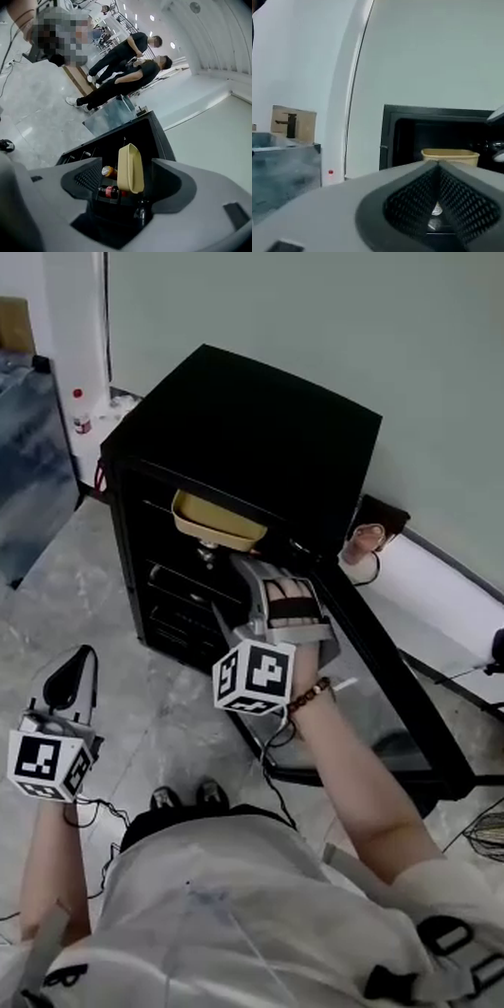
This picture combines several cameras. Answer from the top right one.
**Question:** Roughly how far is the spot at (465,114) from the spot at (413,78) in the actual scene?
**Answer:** 75.6 centimetres

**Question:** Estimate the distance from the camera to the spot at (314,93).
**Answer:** 105.8 centimetres

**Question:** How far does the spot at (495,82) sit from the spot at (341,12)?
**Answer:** 137.9 centimetres

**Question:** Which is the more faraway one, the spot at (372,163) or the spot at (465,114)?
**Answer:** the spot at (372,163)

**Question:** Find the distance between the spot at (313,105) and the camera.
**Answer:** 106.0 centimetres

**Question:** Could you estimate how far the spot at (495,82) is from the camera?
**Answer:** 75.7 centimetres

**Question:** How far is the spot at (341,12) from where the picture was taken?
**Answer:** 101.2 centimetres

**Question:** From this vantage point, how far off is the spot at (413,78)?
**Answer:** 99.3 centimetres

